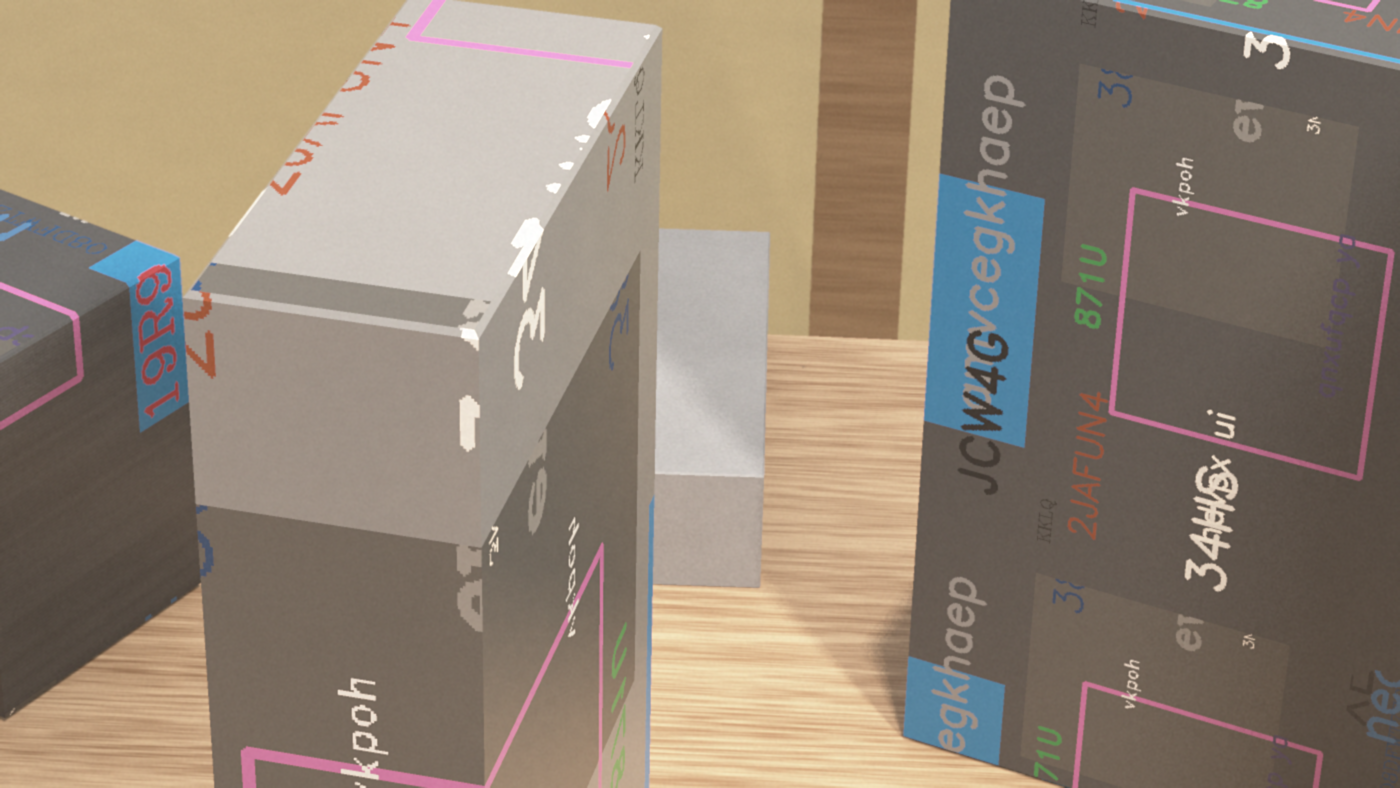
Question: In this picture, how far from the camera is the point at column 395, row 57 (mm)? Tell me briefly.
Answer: About 497 millimeters from the camera.

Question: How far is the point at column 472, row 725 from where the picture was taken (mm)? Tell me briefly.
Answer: Roughly 462 millimeters from the viewpoint.

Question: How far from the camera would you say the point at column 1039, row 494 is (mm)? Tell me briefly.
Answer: Estimated at 629 millimeters.

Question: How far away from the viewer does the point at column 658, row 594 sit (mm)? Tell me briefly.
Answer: Somewhere near 712 millimeters.

